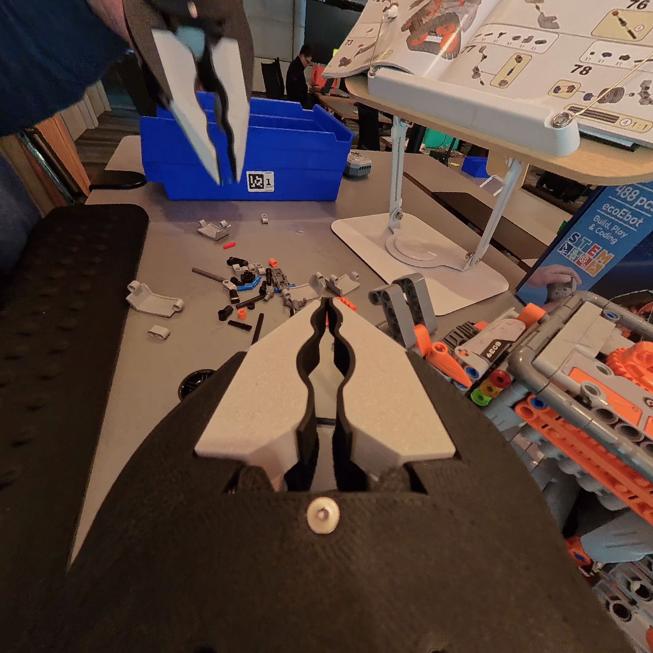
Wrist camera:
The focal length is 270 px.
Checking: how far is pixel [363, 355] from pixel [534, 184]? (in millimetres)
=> approx. 3772 millimetres
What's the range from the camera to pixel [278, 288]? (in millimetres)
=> approx. 294 millimetres
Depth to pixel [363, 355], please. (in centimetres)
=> approx. 9.3 centimetres
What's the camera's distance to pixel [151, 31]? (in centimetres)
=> approx. 20.3 centimetres
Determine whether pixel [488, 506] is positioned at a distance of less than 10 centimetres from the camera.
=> yes
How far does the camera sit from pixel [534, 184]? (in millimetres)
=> approx. 2832 millimetres
